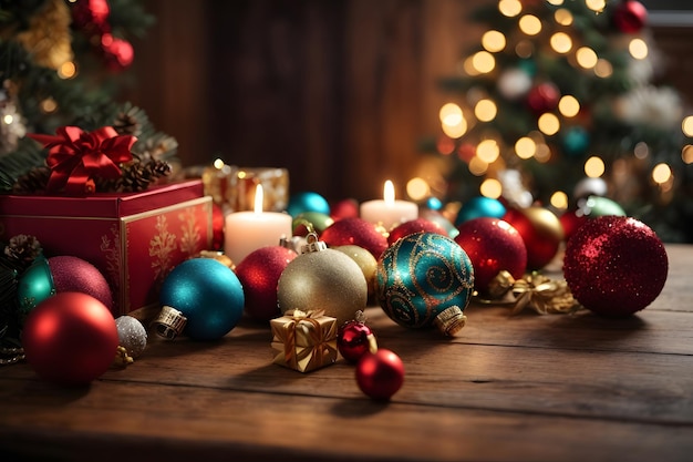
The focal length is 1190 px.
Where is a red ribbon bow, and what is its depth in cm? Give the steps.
Position in the image: (83, 156)
Edges: (48, 164), (136, 140)
Size in the image = √((136 − 48)² + (164 − 140)²) = 91 px
Physical size ≈ 6.9 cm
Depth = focal length × physical size / size in the image = 1190 × 6.9 / 91 = 90.2 cm
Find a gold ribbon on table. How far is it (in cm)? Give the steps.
Position in the image: (533, 294)
Edges: (489, 287), (579, 304)
Size in the image = √((579 − 489)² + (304 − 287)²) = 92 px
Physical size ≈ 7.1 cm
Depth = focal length × physical size / size in the image = 1190 × 7.1 / 92 = 91.8 cm
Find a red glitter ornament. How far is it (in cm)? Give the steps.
Position in the image: (616, 265)
Edges: (565, 255), (665, 276)
Size in the image = √((665 − 565)² + (276 − 255)²) = 102 px
Physical size ≈ 7.6 cm
Depth = focal length × physical size / size in the image = 1190 × 7.6 / 102 = 88.7 cm
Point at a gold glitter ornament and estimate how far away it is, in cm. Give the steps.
Position in the image: (322, 283)
Edges: (282, 271), (366, 295)
Size in the image = √((366 − 282)² + (295 − 271)²) = 87 px
Physical size ≈ 6.1 cm
Depth = focal length × physical size / size in the image = 1190 × 6.1 / 87 = 83.4 cm
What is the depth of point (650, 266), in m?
0.877
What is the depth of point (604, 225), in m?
0.887
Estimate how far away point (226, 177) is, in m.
1.072
